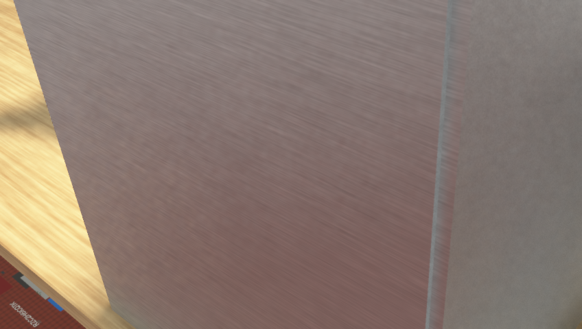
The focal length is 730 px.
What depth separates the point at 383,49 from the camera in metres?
0.301

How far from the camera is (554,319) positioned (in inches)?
22.54

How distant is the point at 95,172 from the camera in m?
0.569

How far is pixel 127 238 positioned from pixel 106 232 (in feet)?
0.112

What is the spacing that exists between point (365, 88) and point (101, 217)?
0.354 m

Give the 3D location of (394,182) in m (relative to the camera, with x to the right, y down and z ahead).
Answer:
(0.048, 0.008, 0.338)

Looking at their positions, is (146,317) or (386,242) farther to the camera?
(146,317)

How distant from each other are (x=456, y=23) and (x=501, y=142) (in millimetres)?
86

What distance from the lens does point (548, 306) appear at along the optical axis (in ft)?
1.765

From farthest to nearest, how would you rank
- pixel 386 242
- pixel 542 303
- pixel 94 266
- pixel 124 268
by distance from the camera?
pixel 94 266, pixel 124 268, pixel 542 303, pixel 386 242

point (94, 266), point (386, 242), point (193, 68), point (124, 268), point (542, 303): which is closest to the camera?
point (386, 242)

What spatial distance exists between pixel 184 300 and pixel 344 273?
8.40 inches

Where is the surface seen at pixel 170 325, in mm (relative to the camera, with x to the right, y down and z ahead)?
(-104, 139, 625)

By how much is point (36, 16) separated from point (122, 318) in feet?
1.049

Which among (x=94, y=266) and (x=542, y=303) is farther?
(x=94, y=266)

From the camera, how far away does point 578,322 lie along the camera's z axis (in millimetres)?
655

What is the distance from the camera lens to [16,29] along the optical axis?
1.236 metres

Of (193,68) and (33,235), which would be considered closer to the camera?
(193,68)

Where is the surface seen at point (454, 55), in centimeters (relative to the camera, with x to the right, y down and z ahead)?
(6.4, -4.3, 28.2)

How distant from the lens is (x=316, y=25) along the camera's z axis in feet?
1.052

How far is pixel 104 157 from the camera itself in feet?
1.781

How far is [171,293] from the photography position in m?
0.587

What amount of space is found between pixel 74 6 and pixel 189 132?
112 mm
